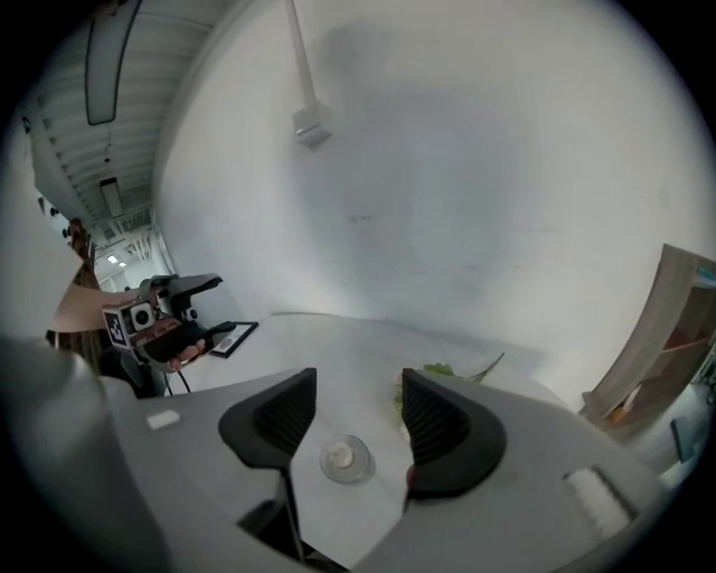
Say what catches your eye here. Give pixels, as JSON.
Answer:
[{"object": "bottle", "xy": [344, 459]}]

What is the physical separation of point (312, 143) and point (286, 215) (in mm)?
234

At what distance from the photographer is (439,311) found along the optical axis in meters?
0.43

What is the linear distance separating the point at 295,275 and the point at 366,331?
1.090 feet

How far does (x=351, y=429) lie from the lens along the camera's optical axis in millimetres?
252

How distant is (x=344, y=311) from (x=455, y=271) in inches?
14.85

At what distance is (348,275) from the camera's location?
1.673ft

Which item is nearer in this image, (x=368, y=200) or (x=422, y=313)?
(x=368, y=200)

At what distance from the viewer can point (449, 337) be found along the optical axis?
0.45 m

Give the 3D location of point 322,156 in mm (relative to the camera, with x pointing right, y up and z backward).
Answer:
(-91, 334, -375)

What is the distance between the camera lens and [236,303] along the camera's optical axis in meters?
1.01

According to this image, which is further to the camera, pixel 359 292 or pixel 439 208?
pixel 359 292

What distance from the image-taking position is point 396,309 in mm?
489

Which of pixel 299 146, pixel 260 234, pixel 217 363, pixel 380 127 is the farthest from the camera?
pixel 260 234

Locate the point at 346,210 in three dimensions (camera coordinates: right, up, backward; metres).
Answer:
(-0.030, 0.191, -0.421)

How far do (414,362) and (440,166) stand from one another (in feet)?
1.43

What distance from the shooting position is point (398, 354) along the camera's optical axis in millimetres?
398

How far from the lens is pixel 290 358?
1.477ft
